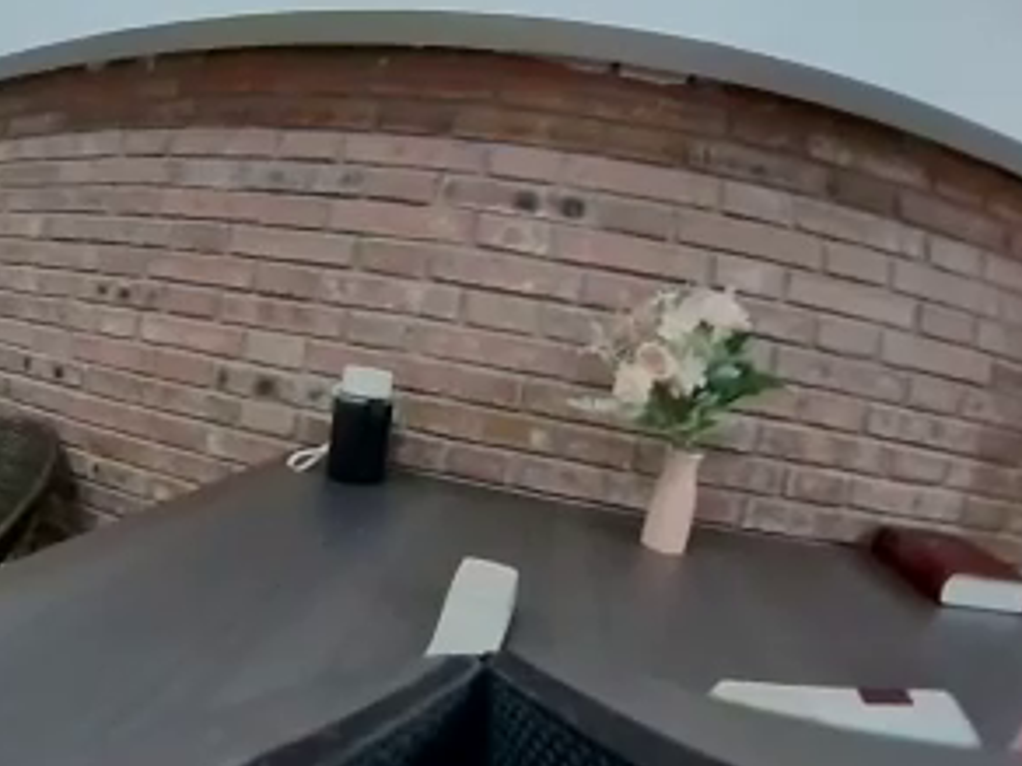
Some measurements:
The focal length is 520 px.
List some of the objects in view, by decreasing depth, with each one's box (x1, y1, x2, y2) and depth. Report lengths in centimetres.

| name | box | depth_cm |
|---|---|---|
| black cylindrical container | [326, 367, 392, 483] | 69.3 |
| pink vase | [640, 448, 704, 556] | 62.7 |
| white and pink flower bouquet | [581, 287, 777, 451] | 53.9 |
| white rectangular object | [427, 556, 518, 658] | 37.2 |
| white rectangular object | [714, 679, 980, 749] | 21.1 |

